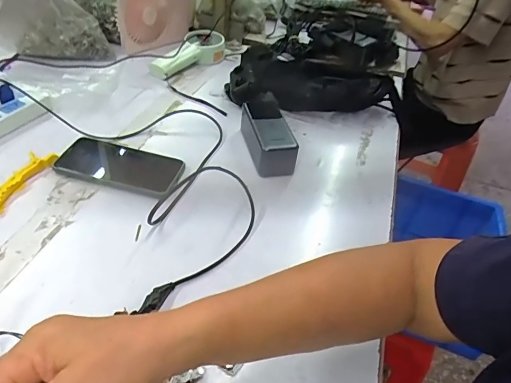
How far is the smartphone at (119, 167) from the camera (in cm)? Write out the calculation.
Edges: (62, 152), (178, 181)
Physical size across the view ≈ 16.0 cm
Size in the image = √((178 - 62)² + (181 - 152)²) = 120 px
Focal length ≈ 400 px
Depth = focal length × physical size / size in the image = 400 × 16.0 / 120 = 53.3 cm
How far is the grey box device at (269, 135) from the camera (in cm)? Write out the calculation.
Edges: (256, 97), (290, 175)
Physical size across the view ≈ 12.6 cm
Size in the image = √((290 - 256)² + (175 - 97)²) = 85 px
Depth = focal length × physical size / size in the image = 400 × 12.6 / 85 = 59.3 cm
